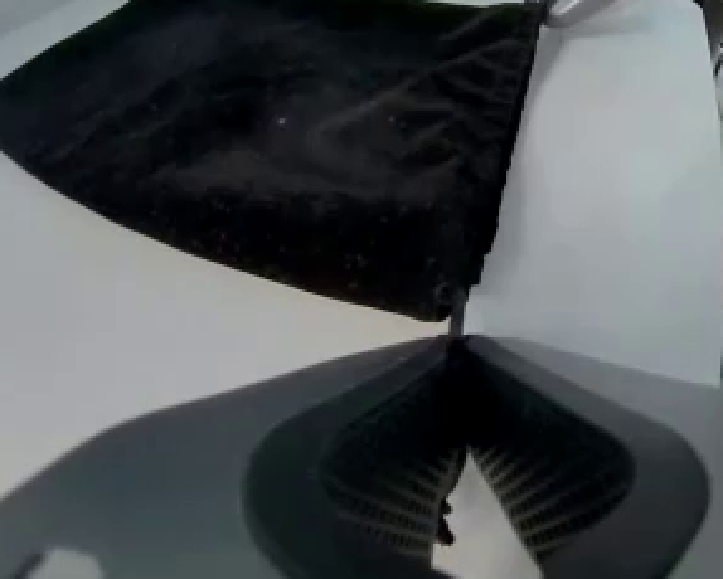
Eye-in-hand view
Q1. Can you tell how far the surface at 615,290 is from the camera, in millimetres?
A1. I'd say 131 mm.

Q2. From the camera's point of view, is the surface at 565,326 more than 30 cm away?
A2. nope

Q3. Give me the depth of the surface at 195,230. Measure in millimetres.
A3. Looks like 152 mm.

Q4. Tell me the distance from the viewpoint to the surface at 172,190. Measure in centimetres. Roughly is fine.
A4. About 16 cm from the camera.

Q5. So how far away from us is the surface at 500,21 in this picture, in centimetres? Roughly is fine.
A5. Approximately 20 cm.

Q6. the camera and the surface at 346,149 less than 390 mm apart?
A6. yep

